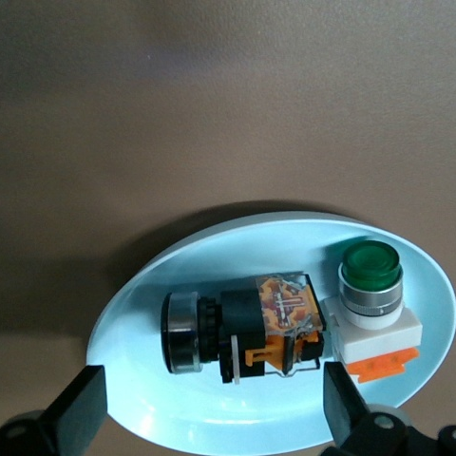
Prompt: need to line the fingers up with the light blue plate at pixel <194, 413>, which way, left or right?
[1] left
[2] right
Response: [1] left

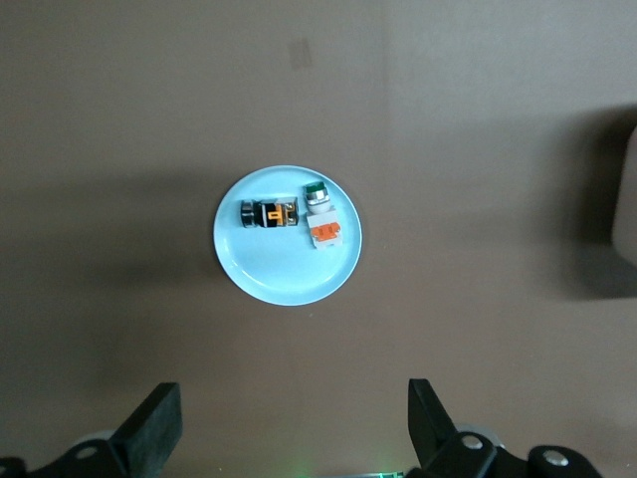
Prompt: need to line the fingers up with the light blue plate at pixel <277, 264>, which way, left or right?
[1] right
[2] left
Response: [2] left

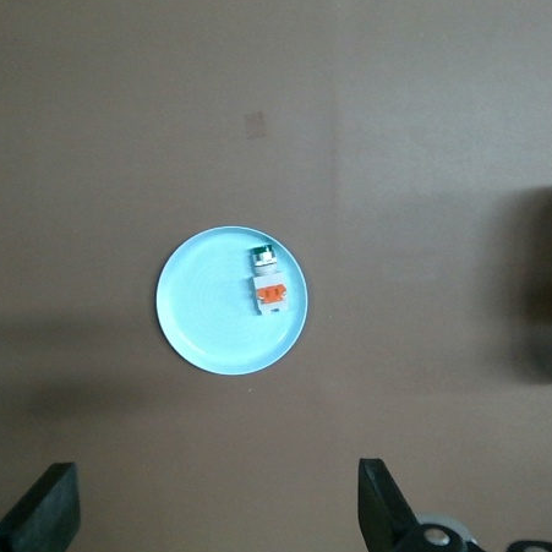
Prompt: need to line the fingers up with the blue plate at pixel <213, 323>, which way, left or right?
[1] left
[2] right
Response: [1] left

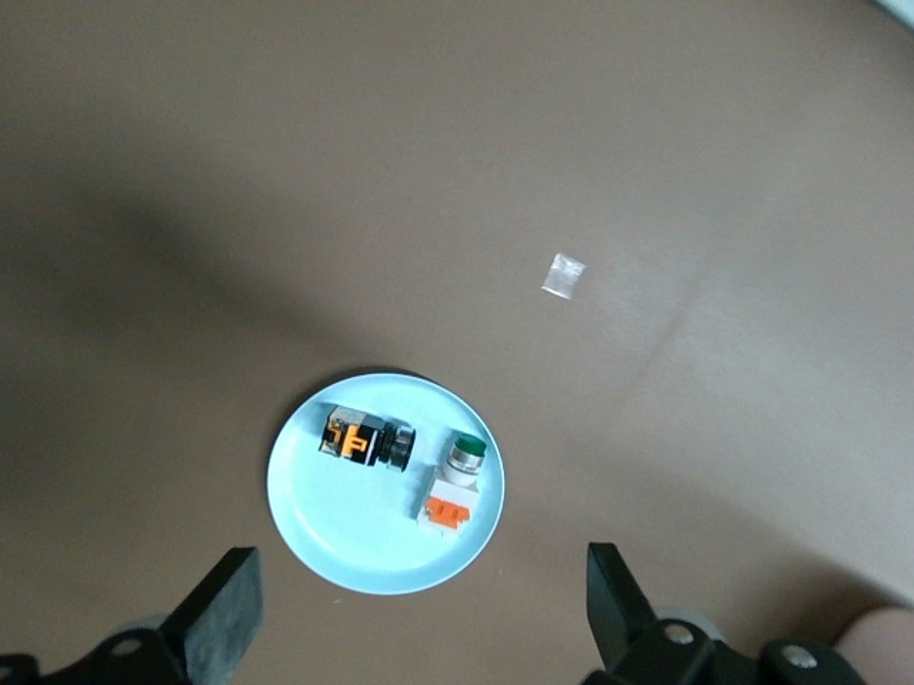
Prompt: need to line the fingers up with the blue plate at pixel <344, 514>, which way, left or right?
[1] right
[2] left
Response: [2] left

